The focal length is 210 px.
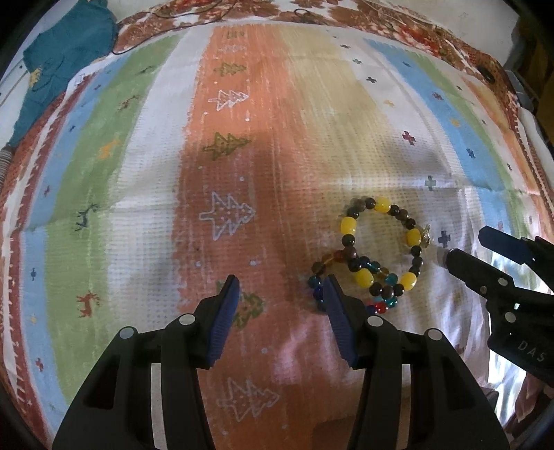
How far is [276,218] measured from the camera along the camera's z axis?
15.6 cm

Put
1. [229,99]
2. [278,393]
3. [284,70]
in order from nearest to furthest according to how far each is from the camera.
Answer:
[278,393]
[229,99]
[284,70]

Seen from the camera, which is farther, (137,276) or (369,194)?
(369,194)

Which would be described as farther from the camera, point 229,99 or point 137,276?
point 229,99

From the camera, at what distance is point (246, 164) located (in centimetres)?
16.7

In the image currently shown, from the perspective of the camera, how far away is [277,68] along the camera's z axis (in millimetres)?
215

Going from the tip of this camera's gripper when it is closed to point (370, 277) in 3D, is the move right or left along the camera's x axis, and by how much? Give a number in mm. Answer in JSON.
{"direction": "right", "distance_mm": 62}

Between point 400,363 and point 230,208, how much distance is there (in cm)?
14.2

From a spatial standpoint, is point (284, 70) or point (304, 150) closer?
point (304, 150)

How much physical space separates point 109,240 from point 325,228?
0.177 meters

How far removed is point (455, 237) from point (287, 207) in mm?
168

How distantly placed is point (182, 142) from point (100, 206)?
99mm

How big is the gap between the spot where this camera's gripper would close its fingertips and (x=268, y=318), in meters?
0.027

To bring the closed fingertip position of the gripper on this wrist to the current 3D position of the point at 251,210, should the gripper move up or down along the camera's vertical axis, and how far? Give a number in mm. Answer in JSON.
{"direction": "up", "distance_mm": 48}

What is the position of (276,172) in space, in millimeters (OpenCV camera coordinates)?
(-3, -44, 166)

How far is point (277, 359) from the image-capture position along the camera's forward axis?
4.85 inches

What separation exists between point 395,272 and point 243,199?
130 mm

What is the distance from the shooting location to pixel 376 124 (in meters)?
0.190

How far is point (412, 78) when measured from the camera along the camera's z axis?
0.823 ft

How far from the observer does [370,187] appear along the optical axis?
0.166 metres

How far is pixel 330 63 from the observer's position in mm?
230

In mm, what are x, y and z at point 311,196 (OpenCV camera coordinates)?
(23, -24, 161)

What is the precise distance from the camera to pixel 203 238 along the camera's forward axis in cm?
14.7

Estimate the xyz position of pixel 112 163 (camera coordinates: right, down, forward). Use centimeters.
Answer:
(-17.1, -6.6, 15.8)

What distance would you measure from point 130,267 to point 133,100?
0.218 meters

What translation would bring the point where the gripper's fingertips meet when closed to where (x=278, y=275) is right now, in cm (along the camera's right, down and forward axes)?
(-0.1, -0.3, 1.3)

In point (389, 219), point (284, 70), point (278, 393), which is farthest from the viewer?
point (284, 70)
